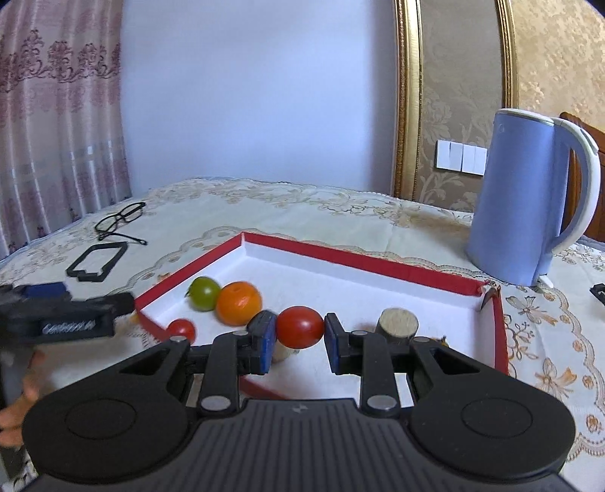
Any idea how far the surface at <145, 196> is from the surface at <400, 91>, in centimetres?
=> 80.9 centimetres
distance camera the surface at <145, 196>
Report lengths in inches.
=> 28.1 inches
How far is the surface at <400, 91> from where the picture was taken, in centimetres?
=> 70.8 centimetres
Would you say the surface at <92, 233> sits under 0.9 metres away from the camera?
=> yes
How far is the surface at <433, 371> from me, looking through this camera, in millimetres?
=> 66 millimetres
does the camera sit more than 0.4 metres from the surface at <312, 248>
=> no
